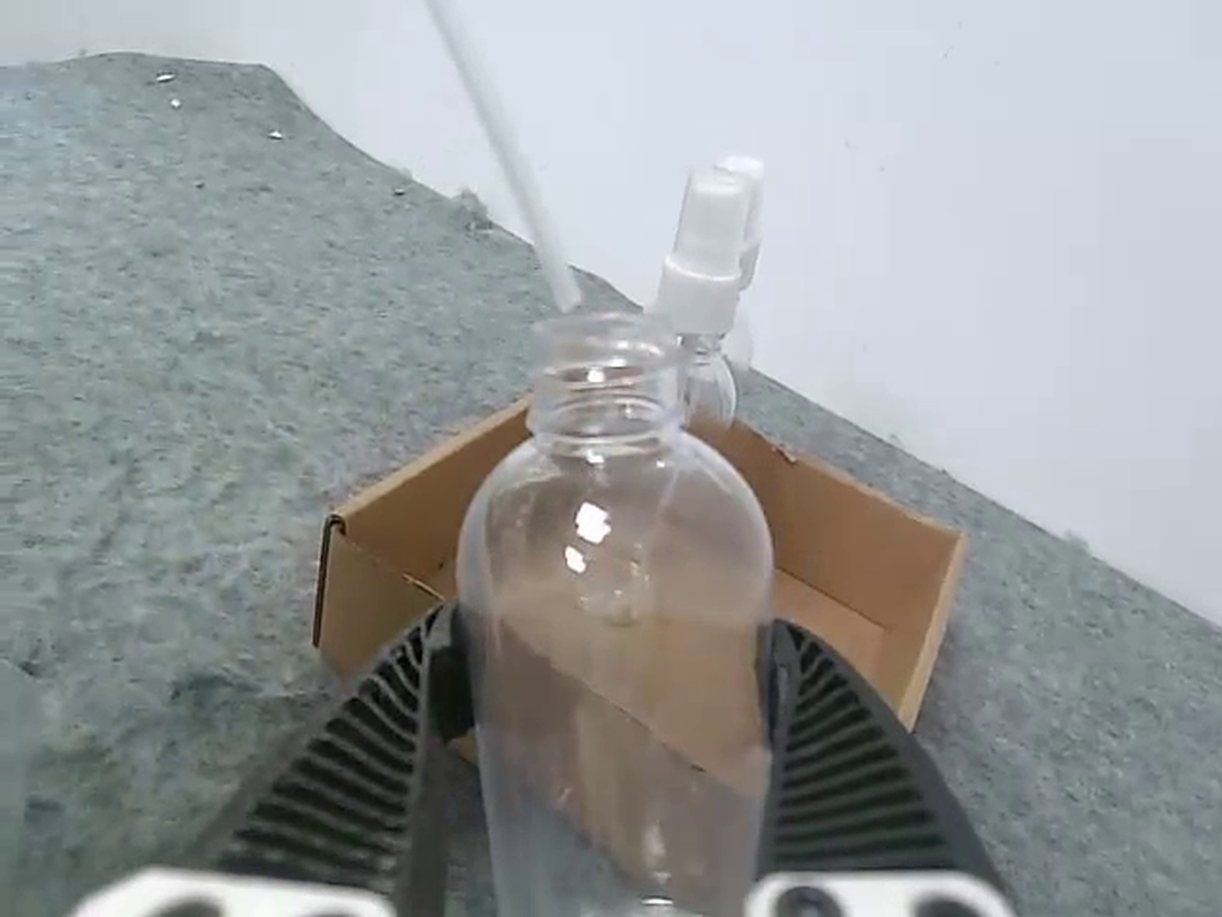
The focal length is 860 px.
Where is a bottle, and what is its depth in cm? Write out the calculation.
Location: (600, 730)
Endpoints: (463, 615), (770, 615)
Span in pixels = 770 - 463 = 307 px
Physical span ~ 4.3 cm
Depth = focal length * physical span / span in pixels = 860 * 4.3 / 307 = 12.0 cm
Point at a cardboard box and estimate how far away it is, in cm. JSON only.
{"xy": [867, 568], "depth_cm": 32.9}
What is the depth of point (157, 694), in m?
0.218
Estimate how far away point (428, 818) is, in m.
0.095
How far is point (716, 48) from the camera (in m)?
0.507
